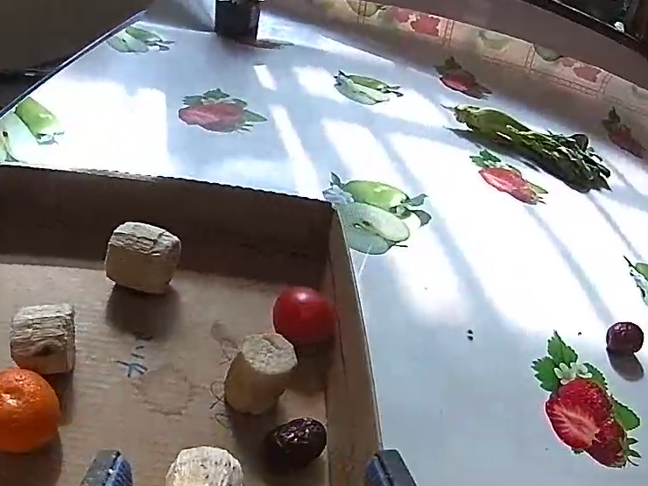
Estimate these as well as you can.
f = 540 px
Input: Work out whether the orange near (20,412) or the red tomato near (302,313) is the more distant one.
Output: the red tomato
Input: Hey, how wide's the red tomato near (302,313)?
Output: 2.9 cm
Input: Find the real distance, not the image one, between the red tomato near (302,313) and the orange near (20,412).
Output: 12.9 cm
